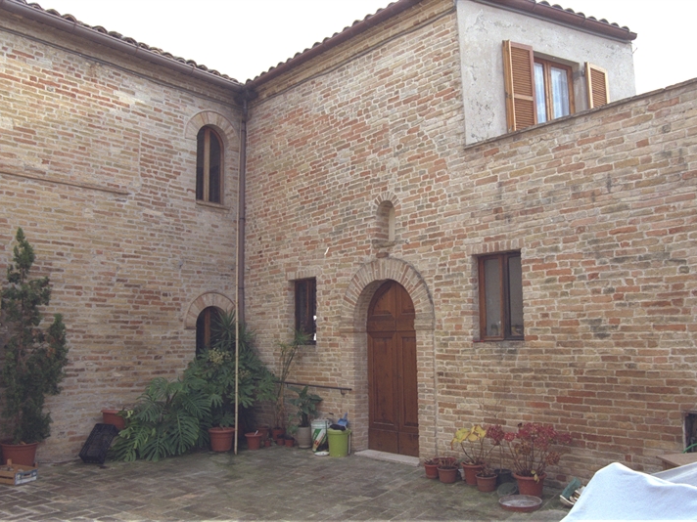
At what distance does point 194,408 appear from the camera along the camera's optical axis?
9910mm

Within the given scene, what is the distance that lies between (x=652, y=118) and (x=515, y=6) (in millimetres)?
3700

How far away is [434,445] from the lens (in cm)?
833

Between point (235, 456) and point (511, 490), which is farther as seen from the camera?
point (235, 456)

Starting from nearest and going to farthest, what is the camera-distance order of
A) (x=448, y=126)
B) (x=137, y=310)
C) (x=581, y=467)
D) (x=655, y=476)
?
(x=655, y=476)
(x=581, y=467)
(x=448, y=126)
(x=137, y=310)

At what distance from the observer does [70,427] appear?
9.45 m

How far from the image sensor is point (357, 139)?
9.90 meters

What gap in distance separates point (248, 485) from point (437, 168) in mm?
4896

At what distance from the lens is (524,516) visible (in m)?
6.26

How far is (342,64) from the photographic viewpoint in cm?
1030

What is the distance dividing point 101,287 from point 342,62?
5.38m

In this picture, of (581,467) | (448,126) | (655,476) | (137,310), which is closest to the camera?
(655,476)

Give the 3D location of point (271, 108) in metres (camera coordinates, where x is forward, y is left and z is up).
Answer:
(11.69, 1.44, 2.88)

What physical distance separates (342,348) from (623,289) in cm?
451

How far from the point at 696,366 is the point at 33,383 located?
8222 mm

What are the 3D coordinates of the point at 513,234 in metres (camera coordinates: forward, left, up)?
(7.66, -2.03, 0.33)

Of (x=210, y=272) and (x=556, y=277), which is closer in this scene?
(x=556, y=277)

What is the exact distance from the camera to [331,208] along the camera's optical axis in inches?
403

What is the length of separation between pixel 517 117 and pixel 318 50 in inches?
141

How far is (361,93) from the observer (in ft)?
32.6

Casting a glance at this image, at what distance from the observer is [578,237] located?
23.1 ft

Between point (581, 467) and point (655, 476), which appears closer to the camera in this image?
point (655, 476)

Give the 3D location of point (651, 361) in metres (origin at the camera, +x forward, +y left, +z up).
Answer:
(6.39, -3.11, -1.03)
